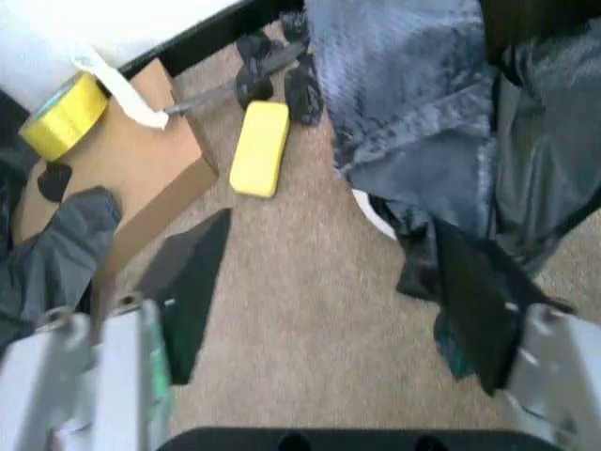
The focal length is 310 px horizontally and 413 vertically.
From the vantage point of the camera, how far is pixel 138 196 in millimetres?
428

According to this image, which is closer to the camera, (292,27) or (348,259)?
(348,259)

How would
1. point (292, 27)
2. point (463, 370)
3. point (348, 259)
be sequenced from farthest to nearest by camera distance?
point (292, 27) > point (348, 259) > point (463, 370)

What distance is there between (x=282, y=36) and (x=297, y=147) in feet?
0.587

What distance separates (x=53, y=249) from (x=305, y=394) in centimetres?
35.9

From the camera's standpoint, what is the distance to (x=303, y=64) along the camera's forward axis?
49.5 centimetres

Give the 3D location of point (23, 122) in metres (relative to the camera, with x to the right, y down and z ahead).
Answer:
(-0.464, -0.130, 0.504)

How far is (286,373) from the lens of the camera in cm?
38.2

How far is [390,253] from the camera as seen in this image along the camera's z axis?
0.398m

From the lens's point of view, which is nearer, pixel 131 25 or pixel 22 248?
pixel 22 248

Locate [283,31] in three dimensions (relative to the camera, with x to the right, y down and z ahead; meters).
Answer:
(-0.030, -0.256, 0.533)

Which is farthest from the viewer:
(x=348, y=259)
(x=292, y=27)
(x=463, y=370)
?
(x=292, y=27)

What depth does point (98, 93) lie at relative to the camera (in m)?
0.471

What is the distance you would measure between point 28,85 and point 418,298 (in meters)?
0.647

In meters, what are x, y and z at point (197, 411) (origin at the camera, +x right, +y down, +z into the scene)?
(-0.132, 0.179, 0.389)

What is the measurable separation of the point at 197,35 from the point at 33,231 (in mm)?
343

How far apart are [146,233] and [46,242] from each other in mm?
119

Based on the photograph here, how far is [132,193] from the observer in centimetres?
43.1

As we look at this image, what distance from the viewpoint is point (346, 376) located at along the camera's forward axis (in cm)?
36.8

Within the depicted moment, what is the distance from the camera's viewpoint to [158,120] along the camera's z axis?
42.0cm

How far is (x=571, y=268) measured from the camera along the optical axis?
0.351 meters

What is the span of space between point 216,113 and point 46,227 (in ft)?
0.885
